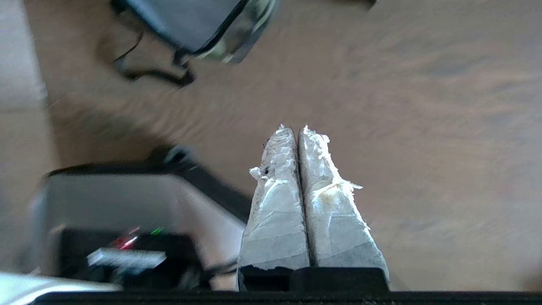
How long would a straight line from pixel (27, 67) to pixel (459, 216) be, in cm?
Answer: That's roughly 107.7 cm.
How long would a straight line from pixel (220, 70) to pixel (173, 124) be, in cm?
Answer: That's roughly 17.2 cm.
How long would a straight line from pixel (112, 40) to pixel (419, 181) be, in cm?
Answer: That's roughly 75.6 cm.
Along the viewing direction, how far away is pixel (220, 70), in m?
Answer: Approximately 0.596 m.
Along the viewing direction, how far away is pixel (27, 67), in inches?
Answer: It's roughly 26.5 in from the lens.
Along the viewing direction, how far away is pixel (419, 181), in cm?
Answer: I'd say 57.5 cm.
